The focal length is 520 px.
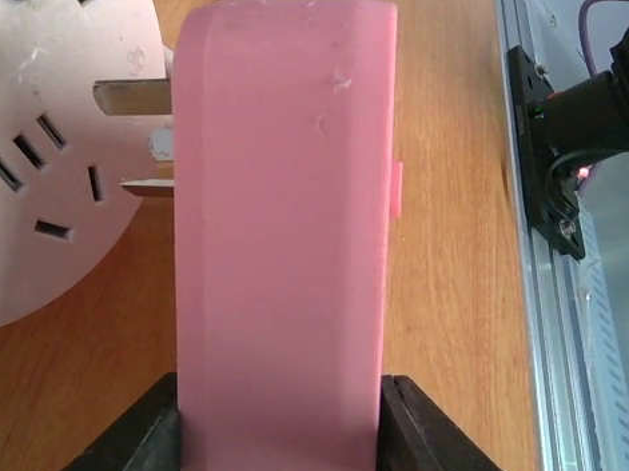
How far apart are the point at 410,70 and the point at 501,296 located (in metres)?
0.14

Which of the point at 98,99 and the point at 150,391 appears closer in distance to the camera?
the point at 150,391

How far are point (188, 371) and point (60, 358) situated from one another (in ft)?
0.22

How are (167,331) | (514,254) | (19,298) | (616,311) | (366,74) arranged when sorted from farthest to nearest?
1. (616,311)
2. (514,254)
3. (167,331)
4. (19,298)
5. (366,74)

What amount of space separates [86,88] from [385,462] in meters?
0.09

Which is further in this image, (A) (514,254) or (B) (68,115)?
(A) (514,254)

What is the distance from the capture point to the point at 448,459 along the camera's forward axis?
0.209 feet

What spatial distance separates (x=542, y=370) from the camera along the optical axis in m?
0.31

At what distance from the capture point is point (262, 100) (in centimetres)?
6.7

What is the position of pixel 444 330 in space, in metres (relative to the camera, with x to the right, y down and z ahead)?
(0.060, 0.044, 0.251)

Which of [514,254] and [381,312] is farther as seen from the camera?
[514,254]

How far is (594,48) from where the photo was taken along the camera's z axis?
0.70 metres

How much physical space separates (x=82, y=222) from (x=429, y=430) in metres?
0.08

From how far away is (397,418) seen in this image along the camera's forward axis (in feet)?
0.25

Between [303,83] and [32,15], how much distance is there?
61 mm

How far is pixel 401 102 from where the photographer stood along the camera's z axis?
0.30 metres

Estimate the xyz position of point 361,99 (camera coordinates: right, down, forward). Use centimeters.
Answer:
(0.6, -1.8, 6.8)

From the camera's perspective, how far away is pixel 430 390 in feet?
0.74

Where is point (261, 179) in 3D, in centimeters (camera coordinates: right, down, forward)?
(-0.7, -0.8, 6.9)

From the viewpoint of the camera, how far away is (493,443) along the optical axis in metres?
0.25

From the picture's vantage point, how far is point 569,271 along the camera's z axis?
385 mm

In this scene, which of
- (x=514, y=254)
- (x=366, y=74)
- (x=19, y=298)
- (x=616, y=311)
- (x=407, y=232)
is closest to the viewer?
(x=366, y=74)

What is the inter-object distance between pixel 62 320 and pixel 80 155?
0.149ft
